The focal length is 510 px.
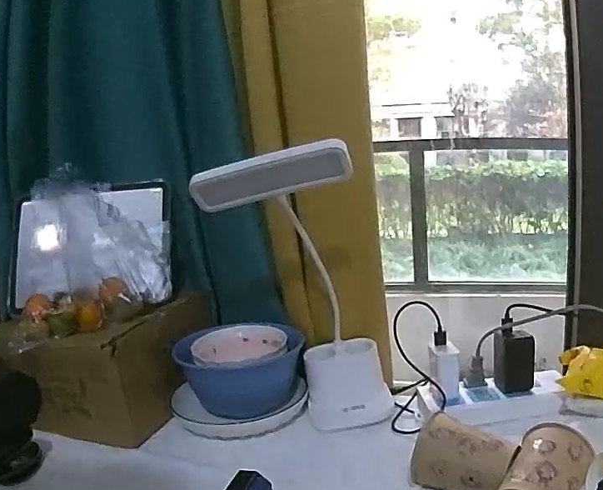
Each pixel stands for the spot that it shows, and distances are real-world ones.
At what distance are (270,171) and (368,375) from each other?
281 mm

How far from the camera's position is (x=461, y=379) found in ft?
1.89

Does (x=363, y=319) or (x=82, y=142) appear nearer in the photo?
(x=363, y=319)

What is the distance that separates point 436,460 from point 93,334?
0.41 metres

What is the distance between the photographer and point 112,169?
72.6cm

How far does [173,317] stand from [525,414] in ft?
1.47

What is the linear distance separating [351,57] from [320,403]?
15.89 inches

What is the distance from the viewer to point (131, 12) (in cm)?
65.8

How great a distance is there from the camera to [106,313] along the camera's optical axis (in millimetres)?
604

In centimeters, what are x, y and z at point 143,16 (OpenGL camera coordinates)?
(-23.9, 32.5, -65.6)

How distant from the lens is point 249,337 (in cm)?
66.9

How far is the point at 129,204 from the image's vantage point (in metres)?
0.71

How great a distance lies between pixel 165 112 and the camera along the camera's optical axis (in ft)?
2.27

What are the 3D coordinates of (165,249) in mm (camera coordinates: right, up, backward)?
(-187, -1, -688)

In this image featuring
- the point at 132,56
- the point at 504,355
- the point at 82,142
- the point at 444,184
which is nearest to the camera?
the point at 504,355

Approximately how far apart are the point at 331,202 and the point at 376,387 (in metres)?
0.23

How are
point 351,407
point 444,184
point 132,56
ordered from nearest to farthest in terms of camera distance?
point 351,407 < point 132,56 < point 444,184

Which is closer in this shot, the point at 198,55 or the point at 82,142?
the point at 198,55

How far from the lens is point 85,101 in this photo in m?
0.72

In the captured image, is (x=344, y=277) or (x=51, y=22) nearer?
(x=344, y=277)

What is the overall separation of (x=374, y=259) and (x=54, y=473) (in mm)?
458

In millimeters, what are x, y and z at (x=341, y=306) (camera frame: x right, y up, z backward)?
(49, -74, -621)

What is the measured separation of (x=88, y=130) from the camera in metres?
0.73
